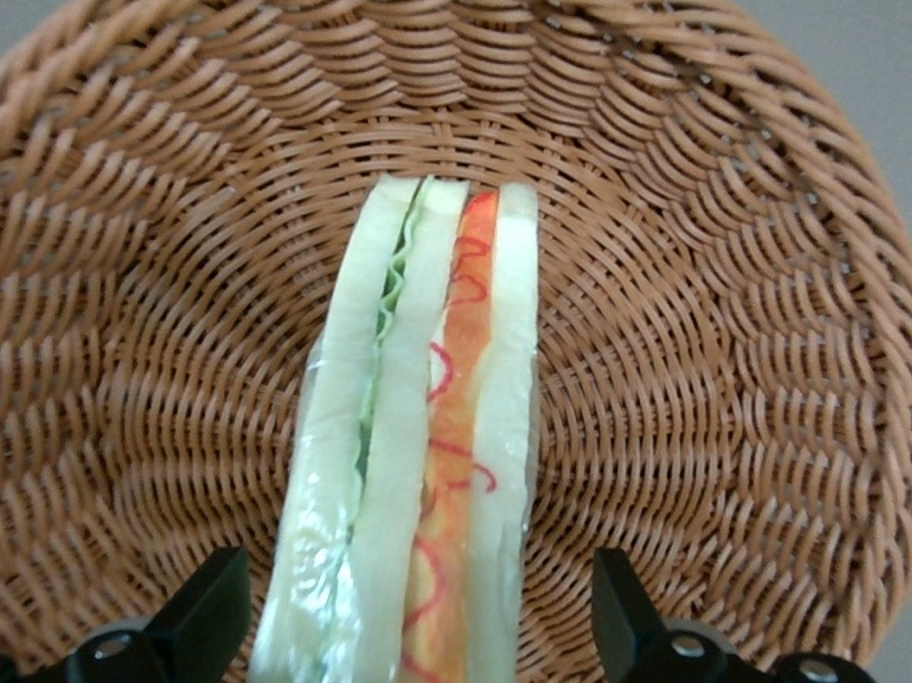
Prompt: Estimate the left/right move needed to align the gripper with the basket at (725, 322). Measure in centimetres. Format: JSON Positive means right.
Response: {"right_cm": 10}

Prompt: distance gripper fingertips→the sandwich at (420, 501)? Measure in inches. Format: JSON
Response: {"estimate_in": 2}

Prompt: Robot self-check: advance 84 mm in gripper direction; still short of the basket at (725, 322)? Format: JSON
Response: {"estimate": false}

